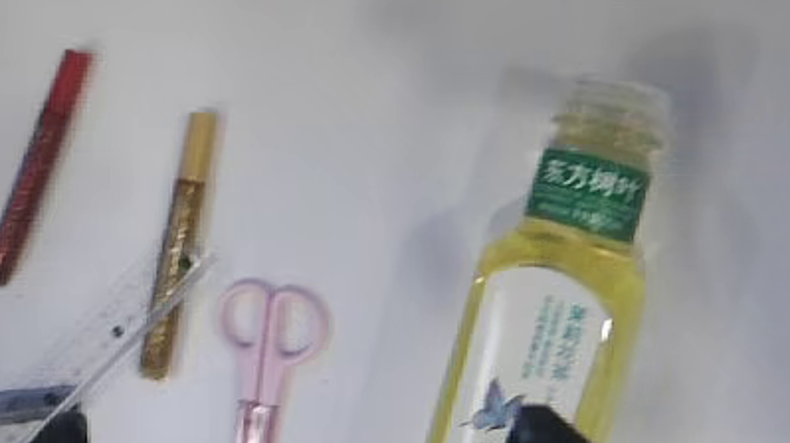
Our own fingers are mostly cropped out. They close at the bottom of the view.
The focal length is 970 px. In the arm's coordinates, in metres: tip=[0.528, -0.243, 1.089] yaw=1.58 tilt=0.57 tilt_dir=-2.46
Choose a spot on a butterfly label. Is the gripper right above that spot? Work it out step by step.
Butterfly label: at (541, 329)
Going straight down, the gripper lands at: (530, 309)
Offset right in the image: about 0.004 m
Offset up in the image: about -0.007 m
Image right, in the arm's axes = (cos(yaw), sin(yaw)) = (cos(1.58), sin(1.58)) = (-0.009, 1.000)
Image up, in the arm's axes = (-sin(yaw), cos(yaw)) = (-1.000, -0.009)
Move = offset right * image right + offset up * image up = 0.004 * (-0.009, 1.000) + (-0.007) * (-1.000, -0.009) = (0.007, 0.004) m
Goal = tip + move = (0.528, -0.243) + (0.007, 0.004) = (0.535, -0.239) m
Distance to move = sqrt(0.007^2 + 0.004^2) = 0.008 m
Lined up (within 0.02 m)? 0.008 < 0.02, so yes
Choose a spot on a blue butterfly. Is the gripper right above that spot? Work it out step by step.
Blue butterfly: at (488, 418)
Going straight down, the gripper lands at: (530, 309)
Offset right in the image: about -0.015 m
Offset up in the image: about -0.040 m
Image right, in the arm's axes = (cos(yaw), sin(yaw)) = (cos(1.58), sin(1.58)) = (-0.009, 1.000)
Image up, in the arm's axes = (-sin(yaw), cos(yaw)) = (-1.000, -0.009)
Move = offset right * image right + offset up * image up = -0.015 * (-0.009, 1.000) + (-0.040) * (-1.000, -0.009) = (0.040, -0.015) m
Goal = tip + move = (0.528, -0.243) + (0.040, -0.015) = (0.568, -0.258) m
Distance to move = sqrt(0.040^2 + (-0.015)^2) = 0.043 m
Lined up (within 0.02 m)? 0.043 >= 0.02, so no
